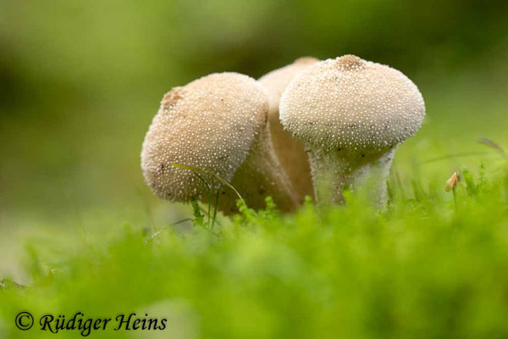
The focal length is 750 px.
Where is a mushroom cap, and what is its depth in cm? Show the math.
Position in the image: (352, 106)
Opposite edges: (281, 104), (423, 108)
Apparent size = √((423 - 281)² + (108 - 104)²) = 142 px
Real size ≈ 3.7 cm
Distance = focal length · real size / apparent size = 750 · 3.7 / 142 = 19.5 cm
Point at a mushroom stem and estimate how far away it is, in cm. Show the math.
Position in the image: (262, 178)
Opposite edges: (261, 130), (265, 206)
Apparent size = √((265 - 261)² + (206 - 130)²) = 76 px
Real size ≈ 2.3 cm
Distance = focal length · real size / apparent size = 750 · 2.3 / 76 = 22.7 cm
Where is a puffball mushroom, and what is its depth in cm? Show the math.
Position in the image: (214, 144)
Opposite edges: (157, 113), (290, 186)
Apparent size = √((290 - 157)² + (186 - 113)²) = 152 px
Real size ≈ 4.2 cm
Distance = focal length · real size / apparent size = 750 · 4.2 / 152 = 20.7 cm
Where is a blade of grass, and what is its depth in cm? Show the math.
Position in the image: (209, 174)
Opposite edges: (173, 163), (244, 201)
Apparent size = √((244 - 173)² + (201 - 163)²) = 81 px
Real size ≈ 2.2 cm
Distance = focal length · real size / apparent size = 750 · 2.2 / 81 = 20.4 cm
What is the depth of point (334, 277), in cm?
13.7
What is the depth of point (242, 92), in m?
0.209
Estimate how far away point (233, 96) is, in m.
0.208
